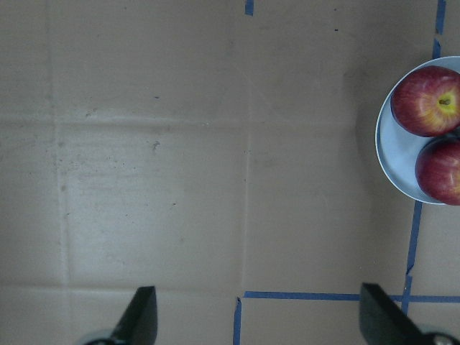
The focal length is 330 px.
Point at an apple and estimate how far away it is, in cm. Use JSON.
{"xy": [425, 98], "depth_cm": 35.6}
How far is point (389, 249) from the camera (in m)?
0.458
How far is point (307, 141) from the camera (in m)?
0.435
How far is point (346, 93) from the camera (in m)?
0.424
